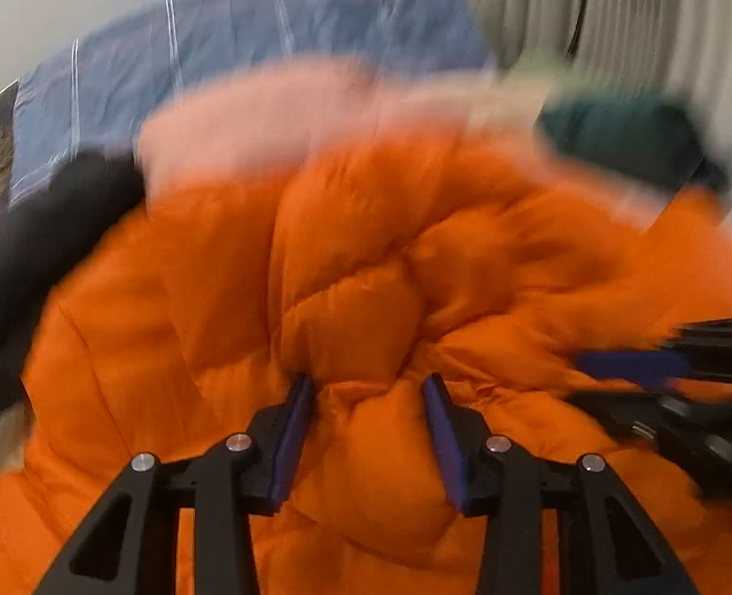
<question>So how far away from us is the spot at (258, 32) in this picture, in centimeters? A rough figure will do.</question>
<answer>65cm</answer>
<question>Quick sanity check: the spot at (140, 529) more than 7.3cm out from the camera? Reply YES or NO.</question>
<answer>NO</answer>
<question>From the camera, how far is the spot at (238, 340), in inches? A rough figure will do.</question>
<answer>4in</answer>
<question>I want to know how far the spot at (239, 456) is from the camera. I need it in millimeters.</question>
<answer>67mm</answer>
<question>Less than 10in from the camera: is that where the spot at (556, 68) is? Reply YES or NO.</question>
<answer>NO</answer>
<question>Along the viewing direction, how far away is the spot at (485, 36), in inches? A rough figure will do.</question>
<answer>37in</answer>
